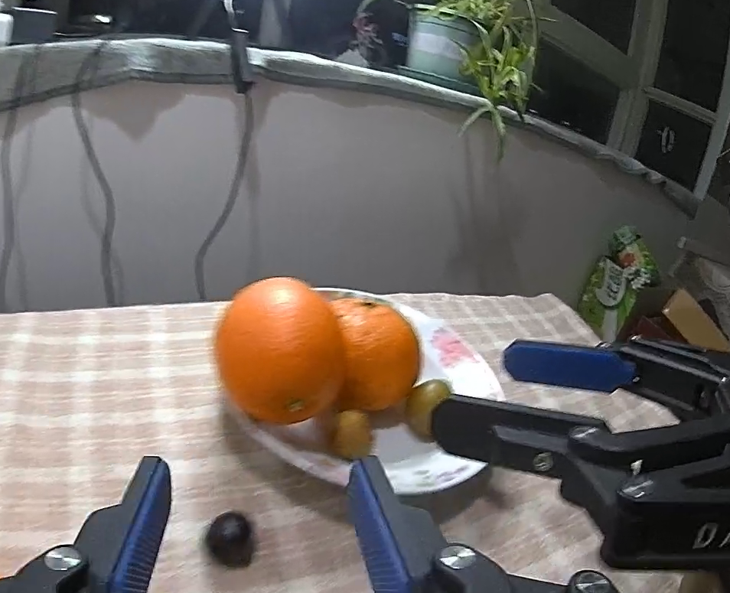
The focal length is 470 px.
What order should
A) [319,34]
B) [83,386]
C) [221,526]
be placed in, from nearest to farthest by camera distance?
[221,526] < [83,386] < [319,34]

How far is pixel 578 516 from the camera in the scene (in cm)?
25.5

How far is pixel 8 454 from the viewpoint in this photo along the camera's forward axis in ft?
0.591

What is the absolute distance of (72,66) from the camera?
0.346 metres

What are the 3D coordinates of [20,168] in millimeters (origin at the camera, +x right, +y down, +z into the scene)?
(-339, -143, 373)

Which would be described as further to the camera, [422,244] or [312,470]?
[422,244]

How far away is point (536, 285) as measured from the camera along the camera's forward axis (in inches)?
32.53

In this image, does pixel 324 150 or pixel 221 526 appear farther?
pixel 324 150

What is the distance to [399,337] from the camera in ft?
0.872

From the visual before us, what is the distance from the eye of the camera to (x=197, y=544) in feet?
0.594

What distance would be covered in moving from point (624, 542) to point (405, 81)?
53.5cm

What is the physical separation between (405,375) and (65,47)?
0.418 meters

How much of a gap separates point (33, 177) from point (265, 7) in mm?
326

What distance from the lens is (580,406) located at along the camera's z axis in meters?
0.367

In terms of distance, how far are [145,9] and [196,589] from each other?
4.195ft

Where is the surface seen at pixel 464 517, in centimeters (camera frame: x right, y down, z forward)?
(6.0, 11.9, 23.8)

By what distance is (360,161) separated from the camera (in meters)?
0.553
